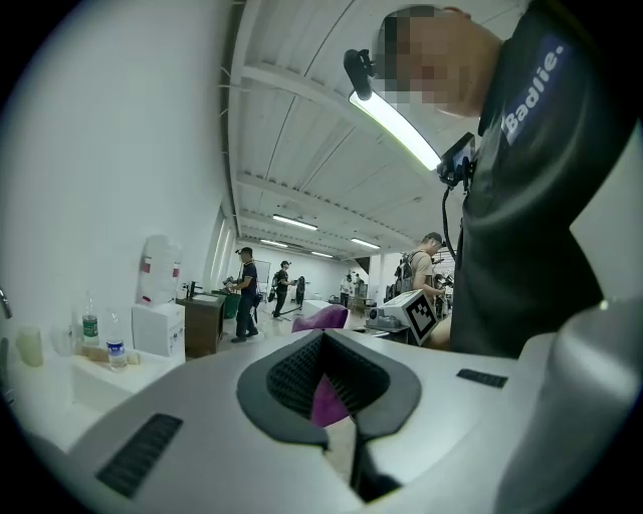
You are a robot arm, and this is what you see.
The offset in depth of the surface at (323, 255) relative to the surface at (361, 210) is 175 cm.
Seen from the camera, the surface at (302, 361) lies at a depth of 8 cm.
Of the surface at (323, 202) and the surface at (390, 181), the more remote from the camera is the surface at (323, 202).
The camera is separated from the surface at (246, 162) by 226 cm.
The depth of the surface at (347, 292) is 487 cm.
A string stretched from the surface at (323, 202) to the surface at (390, 181) would measure 148 cm.
